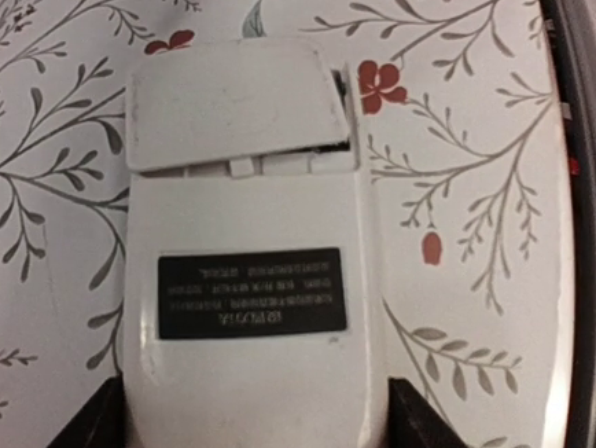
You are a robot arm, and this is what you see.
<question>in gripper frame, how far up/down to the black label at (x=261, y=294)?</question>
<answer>2.6 centimetres up</answer>
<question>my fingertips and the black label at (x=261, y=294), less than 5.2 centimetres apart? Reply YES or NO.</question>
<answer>YES</answer>
